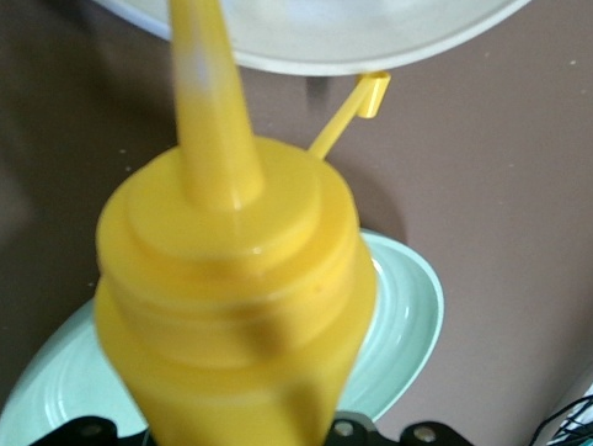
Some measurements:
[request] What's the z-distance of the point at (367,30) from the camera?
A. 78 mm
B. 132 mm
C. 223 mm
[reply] B. 132 mm
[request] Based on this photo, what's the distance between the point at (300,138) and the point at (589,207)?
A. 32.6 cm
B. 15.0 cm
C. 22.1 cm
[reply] C. 22.1 cm
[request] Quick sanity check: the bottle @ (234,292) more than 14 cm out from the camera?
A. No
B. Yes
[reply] A. No
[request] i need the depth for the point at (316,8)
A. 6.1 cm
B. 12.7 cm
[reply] B. 12.7 cm
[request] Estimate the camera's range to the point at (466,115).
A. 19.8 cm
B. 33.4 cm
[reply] A. 19.8 cm
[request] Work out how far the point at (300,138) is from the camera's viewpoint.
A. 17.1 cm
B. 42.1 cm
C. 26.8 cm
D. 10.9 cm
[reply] A. 17.1 cm
